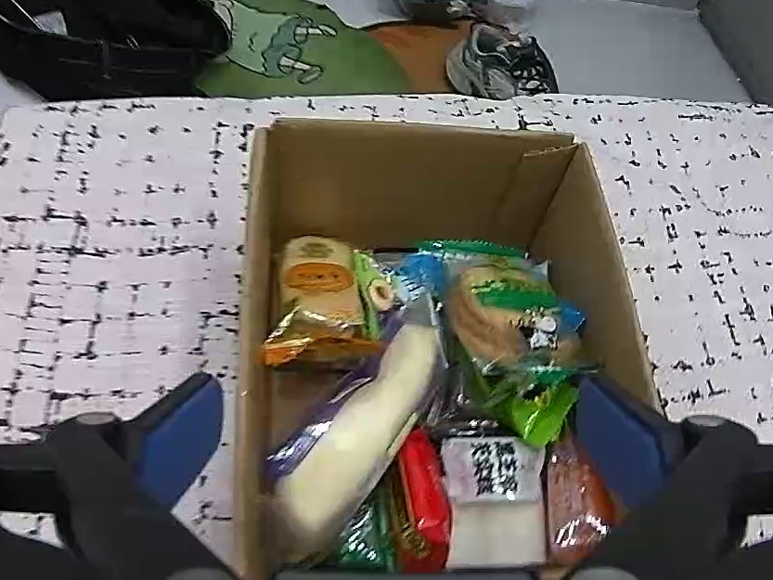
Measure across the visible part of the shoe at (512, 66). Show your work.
True size ≈ 18.4 cm
Edge pixels: (449, 54), (554, 75)
Size in pixels = √((554 - 449)² + (75 - 54)²) = 107 px
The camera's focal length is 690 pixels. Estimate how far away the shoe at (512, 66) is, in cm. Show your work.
Depth = focal length · true size / size in pixels = 690 · 18.4 / 107 = 118.7 cm
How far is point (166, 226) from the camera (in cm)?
38.2
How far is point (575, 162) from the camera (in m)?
0.330
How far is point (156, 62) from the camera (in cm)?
96.6
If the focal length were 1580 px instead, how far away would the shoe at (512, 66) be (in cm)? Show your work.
Depth = focal length · true size / size in pixels = 1580 · 18.4 / 107 = 271.7 cm
